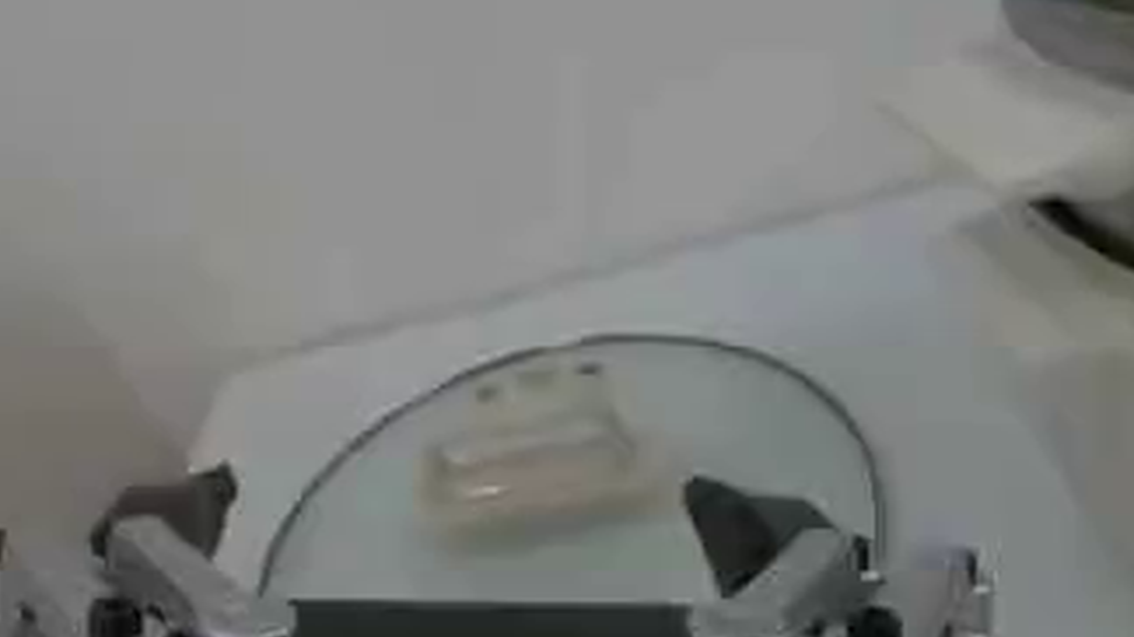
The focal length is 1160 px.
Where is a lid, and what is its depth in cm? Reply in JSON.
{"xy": [502, 495], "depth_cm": 51.4}
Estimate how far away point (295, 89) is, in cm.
70.2
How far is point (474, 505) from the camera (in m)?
0.517
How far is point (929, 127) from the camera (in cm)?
32.4
